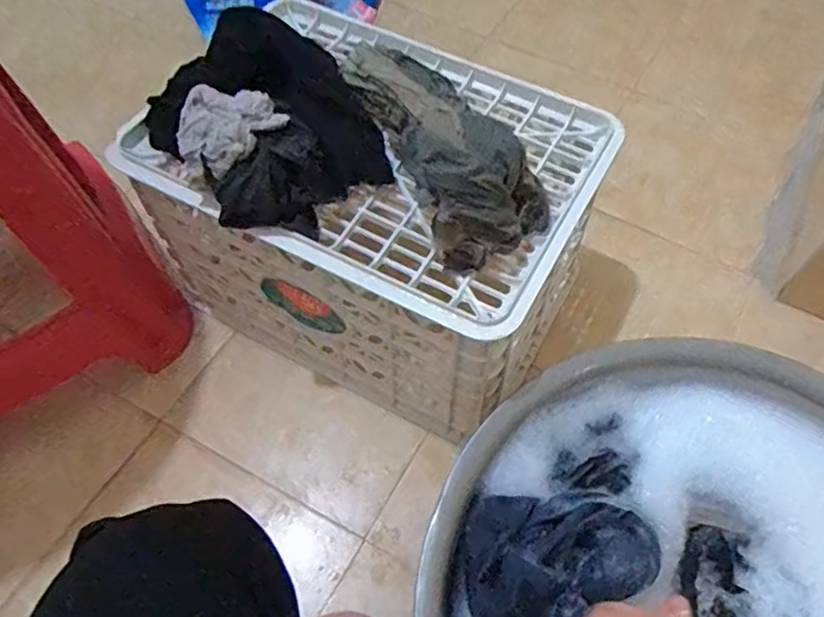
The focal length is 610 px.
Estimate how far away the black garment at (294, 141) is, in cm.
60.0
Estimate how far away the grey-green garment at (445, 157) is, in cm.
60.4
